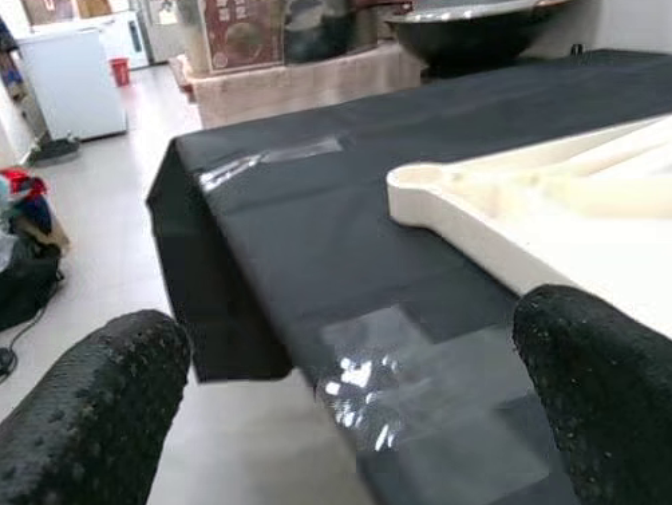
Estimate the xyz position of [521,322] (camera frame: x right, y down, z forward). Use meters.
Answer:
(0.034, 0.013, 0.100)

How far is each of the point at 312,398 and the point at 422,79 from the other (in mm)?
1013

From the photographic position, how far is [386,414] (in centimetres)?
24.8

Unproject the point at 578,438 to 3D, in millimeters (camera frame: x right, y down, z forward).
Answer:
(36, 28, 82)

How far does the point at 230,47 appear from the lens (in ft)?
4.334

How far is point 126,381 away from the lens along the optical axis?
7.5 centimetres

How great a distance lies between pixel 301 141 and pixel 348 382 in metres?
0.455

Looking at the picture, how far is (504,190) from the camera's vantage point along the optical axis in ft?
1.353

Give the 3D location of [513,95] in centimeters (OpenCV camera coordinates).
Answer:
(24.1, -21.3, 76.7)

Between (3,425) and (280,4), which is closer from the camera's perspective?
(3,425)

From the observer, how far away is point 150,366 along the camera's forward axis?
84mm

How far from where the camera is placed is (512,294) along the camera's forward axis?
32.9 centimetres

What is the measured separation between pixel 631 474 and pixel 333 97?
4.541ft

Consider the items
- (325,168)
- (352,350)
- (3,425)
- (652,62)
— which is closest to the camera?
(3,425)

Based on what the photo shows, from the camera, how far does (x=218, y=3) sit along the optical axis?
4.150 feet

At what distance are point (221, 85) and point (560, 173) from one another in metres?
1.035

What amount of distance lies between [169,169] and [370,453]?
2.125 ft

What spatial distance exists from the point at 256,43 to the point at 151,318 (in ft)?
4.419

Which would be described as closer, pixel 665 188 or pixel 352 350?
pixel 352 350

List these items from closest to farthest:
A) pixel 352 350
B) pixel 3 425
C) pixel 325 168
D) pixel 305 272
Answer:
pixel 3 425
pixel 352 350
pixel 305 272
pixel 325 168

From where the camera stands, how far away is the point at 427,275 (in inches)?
14.13

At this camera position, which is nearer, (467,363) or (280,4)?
(467,363)

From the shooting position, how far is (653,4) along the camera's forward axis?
3.152ft
